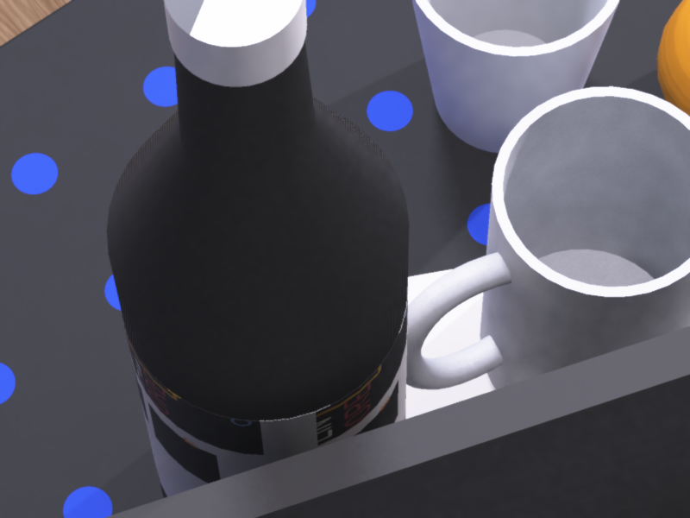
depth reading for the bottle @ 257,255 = 60 cm
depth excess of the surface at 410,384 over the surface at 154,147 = 16 cm
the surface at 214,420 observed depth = 66 cm
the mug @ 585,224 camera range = 82 cm
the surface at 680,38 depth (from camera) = 83 cm
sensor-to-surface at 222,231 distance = 60 cm
